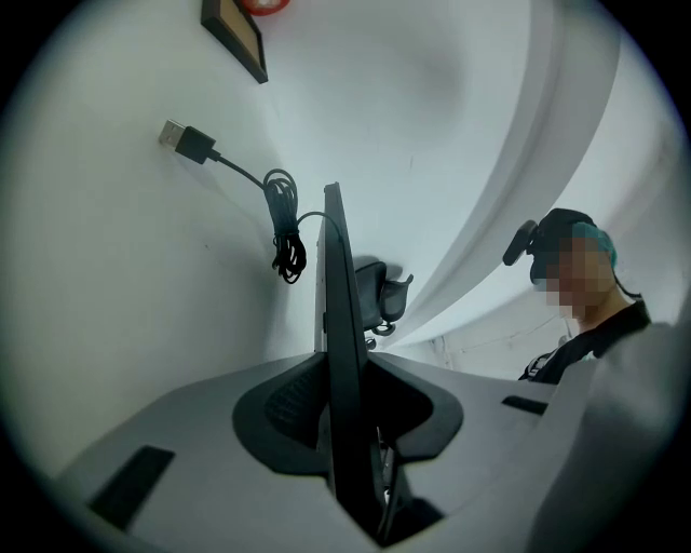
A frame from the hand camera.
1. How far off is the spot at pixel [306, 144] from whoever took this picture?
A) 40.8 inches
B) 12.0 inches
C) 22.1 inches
B)
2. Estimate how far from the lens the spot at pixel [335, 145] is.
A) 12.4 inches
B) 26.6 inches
A)
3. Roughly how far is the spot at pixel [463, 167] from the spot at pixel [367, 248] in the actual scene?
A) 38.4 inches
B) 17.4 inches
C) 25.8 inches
B)
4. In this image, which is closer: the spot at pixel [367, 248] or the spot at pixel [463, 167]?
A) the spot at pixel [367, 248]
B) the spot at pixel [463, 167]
B)
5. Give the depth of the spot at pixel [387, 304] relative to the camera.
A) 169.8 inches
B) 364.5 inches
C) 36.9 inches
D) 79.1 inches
C)
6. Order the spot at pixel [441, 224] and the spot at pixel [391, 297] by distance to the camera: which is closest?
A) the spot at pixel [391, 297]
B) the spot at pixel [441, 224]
B)
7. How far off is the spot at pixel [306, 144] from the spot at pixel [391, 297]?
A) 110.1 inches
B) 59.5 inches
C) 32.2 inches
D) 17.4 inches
C)
